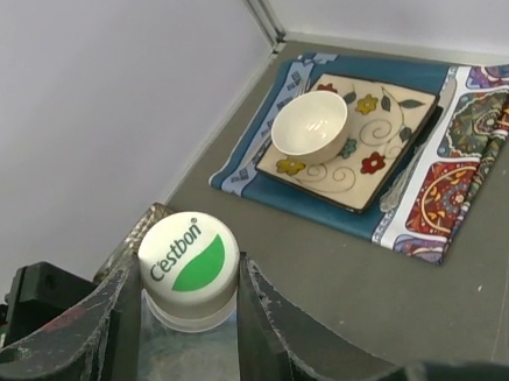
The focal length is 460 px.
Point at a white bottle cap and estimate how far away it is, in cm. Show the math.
Position in the image: (189, 254)
Endpoints: (188, 212), (188, 331)
Size in the image = 331 - 212 = 119 px
True size ≈ 3.6 cm
Depth = focal length · true size / size in the image = 460 · 3.6 / 119 = 13.9 cm
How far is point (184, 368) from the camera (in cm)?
18.6
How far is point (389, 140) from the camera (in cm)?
65.0
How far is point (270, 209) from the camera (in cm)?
72.2
